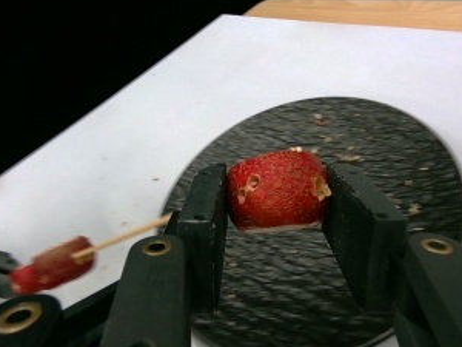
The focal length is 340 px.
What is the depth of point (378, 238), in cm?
7.2
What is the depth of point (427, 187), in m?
0.200
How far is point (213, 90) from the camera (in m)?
0.422
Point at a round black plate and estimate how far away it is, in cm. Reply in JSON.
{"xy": [287, 301], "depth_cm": 18.9}
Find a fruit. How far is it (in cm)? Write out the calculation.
Location: (277, 182)
Edge pixels: (230, 196), (327, 184)
Span in the image = sqrt((327 - 230)^2 + (196 - 184)^2) = 98 px
Physical span: about 2.7 cm
Depth = focal length * physical span / span in the image = 340 * 2.7 / 98 = 9.4 cm
